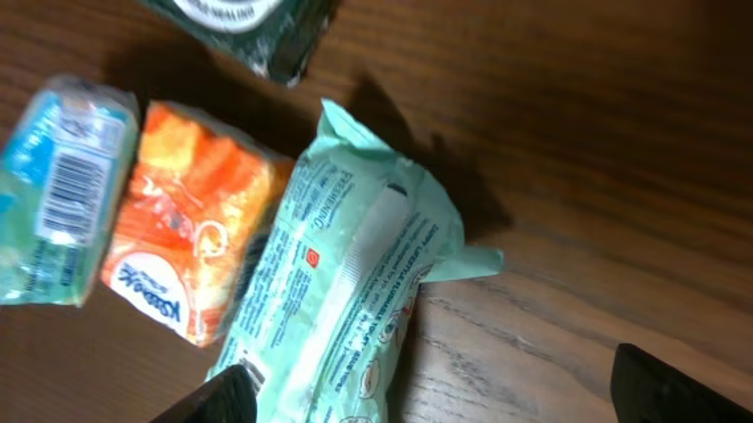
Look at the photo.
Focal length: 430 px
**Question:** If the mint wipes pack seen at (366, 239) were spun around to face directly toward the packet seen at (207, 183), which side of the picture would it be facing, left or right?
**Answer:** left

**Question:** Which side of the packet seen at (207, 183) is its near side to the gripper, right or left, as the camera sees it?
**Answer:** right

